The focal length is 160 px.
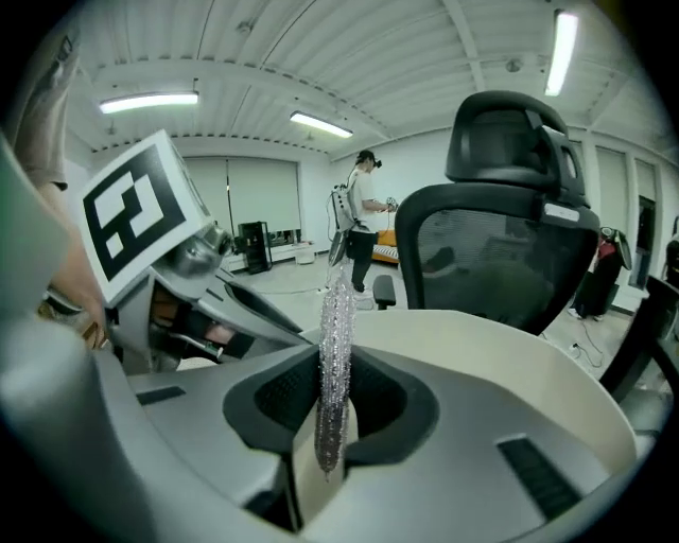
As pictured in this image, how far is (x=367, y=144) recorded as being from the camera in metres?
3.108

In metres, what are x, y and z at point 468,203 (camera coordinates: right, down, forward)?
(0.184, -0.091, 0.180)

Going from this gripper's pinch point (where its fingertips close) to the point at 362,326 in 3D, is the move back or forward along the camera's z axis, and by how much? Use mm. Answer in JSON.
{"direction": "forward", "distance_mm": 67}

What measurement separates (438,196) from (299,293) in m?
2.287

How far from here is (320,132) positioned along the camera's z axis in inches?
110.16

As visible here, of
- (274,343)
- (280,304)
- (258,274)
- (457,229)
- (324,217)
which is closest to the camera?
(274,343)

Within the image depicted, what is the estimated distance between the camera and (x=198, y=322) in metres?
0.076

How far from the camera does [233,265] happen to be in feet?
10.678

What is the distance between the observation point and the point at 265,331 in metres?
0.099

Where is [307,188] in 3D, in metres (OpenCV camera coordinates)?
(-0.790, -2.077, 3.884)

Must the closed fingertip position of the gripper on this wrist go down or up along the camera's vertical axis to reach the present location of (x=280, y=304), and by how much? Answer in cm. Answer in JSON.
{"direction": "down", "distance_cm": 44.1}

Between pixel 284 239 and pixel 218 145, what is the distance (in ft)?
8.725

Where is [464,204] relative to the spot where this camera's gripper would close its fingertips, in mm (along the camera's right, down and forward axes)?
(186, -143, 77)

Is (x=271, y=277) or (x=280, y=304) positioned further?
(x=271, y=277)

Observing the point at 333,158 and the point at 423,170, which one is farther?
the point at 333,158

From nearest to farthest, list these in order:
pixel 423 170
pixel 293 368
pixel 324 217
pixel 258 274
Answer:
1. pixel 293 368
2. pixel 423 170
3. pixel 258 274
4. pixel 324 217

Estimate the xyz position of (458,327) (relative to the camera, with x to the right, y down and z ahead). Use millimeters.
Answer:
(140, 69, 153)

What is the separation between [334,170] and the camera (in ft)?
13.539

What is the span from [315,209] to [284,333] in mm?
4439

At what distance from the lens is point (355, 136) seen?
3.018m

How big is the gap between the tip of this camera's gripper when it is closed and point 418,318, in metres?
0.120

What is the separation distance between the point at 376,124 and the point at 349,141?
103.0 cm

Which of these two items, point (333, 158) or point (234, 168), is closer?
point (234, 168)

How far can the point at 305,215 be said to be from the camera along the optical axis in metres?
4.073

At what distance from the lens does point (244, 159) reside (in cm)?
286.7

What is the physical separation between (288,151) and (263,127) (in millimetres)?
973

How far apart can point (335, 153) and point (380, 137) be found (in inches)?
54.11
